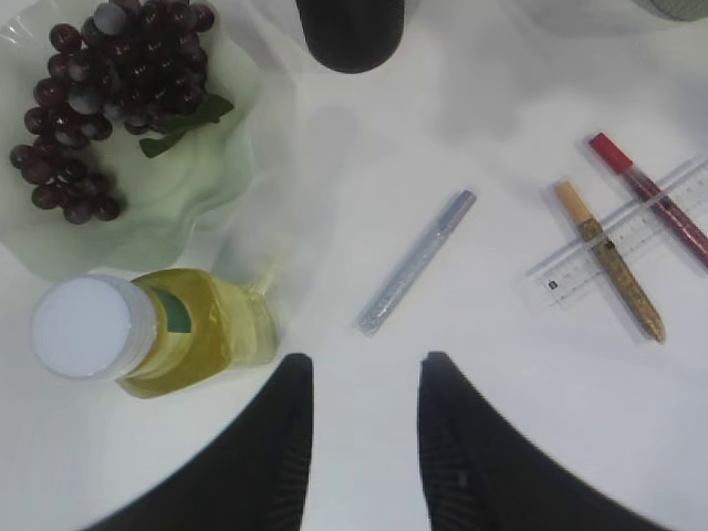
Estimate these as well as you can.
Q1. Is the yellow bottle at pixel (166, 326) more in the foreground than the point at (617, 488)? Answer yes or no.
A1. Yes.

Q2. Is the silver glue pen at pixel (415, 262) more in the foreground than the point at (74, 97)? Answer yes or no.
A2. No.

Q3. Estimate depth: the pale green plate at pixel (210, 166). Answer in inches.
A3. 16.5 in from the camera.

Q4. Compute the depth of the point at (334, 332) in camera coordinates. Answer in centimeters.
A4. That's 39.7 cm.

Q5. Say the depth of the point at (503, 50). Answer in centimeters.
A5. Somewhere near 42.9 cm.

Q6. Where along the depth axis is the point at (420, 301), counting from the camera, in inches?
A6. That's 15.6 in.

